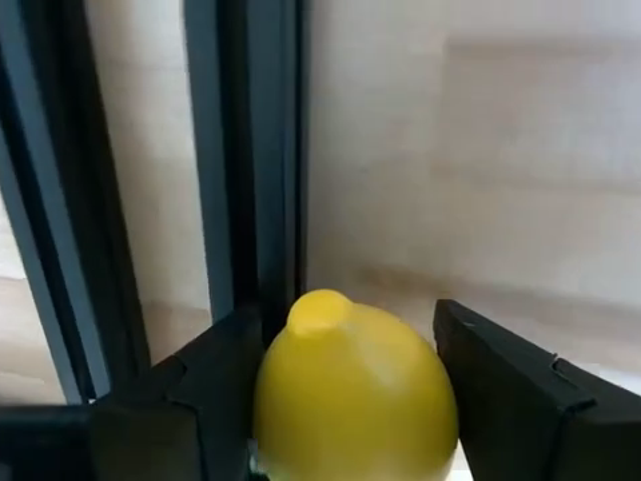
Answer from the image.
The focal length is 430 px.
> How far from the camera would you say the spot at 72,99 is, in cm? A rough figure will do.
10 cm
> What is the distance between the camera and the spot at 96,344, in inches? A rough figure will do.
5 in
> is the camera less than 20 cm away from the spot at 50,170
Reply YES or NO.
YES
